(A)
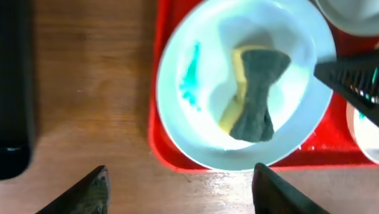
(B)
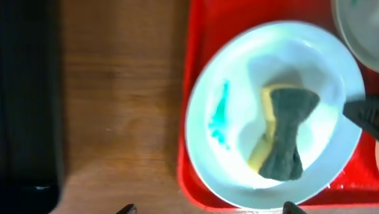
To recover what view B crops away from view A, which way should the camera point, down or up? down
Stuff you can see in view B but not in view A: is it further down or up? up
